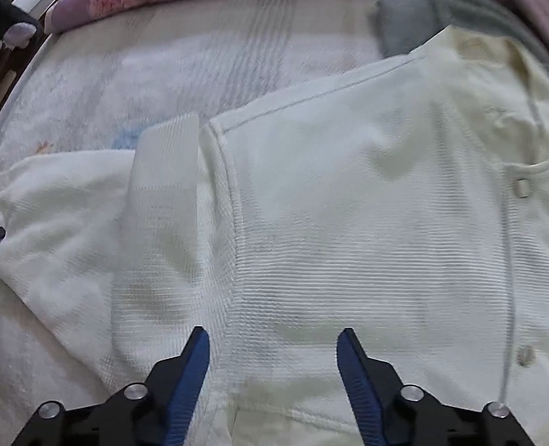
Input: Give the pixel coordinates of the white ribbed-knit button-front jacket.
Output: 395,243
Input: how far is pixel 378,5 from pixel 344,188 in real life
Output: roughly 25.2 cm
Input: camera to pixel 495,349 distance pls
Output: roughly 15.6 cm
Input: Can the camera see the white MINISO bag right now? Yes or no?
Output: no
